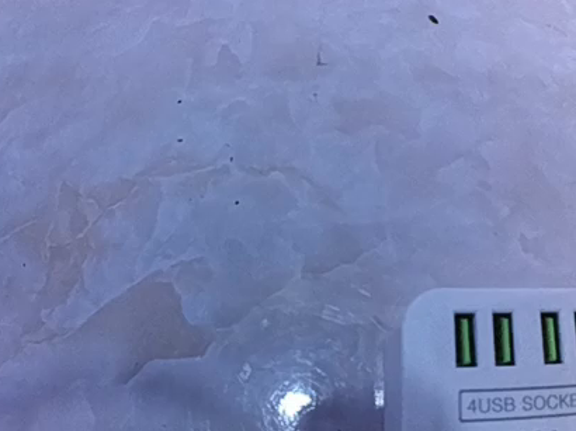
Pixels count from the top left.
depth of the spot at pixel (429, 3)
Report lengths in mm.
191 mm
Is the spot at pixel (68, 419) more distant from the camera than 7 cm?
Yes
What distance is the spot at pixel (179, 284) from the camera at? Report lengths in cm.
14.7 cm
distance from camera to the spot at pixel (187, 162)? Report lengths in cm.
16.5 cm
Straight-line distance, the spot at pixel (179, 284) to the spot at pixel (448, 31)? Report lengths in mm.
140 mm
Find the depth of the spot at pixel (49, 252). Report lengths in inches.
6.1 in
